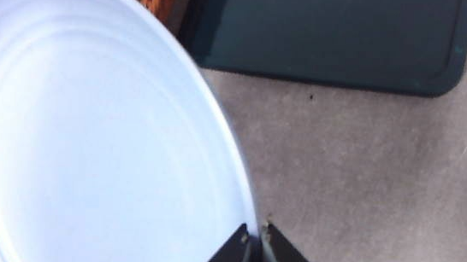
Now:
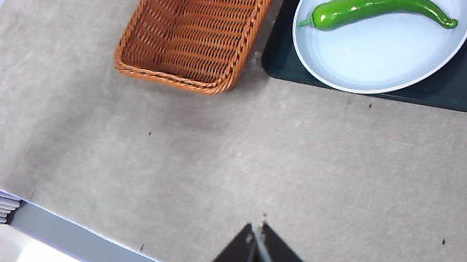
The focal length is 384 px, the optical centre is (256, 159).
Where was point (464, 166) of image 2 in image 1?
[432, 171]
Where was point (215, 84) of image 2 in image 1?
hidden
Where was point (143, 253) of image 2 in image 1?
out of view
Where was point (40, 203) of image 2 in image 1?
out of view
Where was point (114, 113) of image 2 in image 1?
hidden
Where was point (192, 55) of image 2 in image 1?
hidden
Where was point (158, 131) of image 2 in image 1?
hidden
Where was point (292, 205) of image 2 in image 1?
hidden
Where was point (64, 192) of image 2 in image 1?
out of view
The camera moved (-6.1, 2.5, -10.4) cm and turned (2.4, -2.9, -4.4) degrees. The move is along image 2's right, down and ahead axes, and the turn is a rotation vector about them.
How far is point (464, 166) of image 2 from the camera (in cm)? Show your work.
In image 1: (432, 171)
Lens distortion: small
With the camera's turn undone = (432, 171) rotated by (-2.4, 2.9, 4.4) degrees = (455, 202)
Parallax in y = 202 - 166 = 36 px
Pixels from centre = 202 - 159 = 43 px
Depth = (focal length * move down - pixels from centre * move ahead) / parallax = (384 * 2.5 - 43 * (-10.4)) / 36 = (960 - (-447.2)) / 36 = 1407.2 / 36 = 39.1 cm
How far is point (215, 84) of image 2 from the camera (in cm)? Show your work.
In image 1: hidden, so can't triangulate
Depth by eye ≈ 45.3 cm
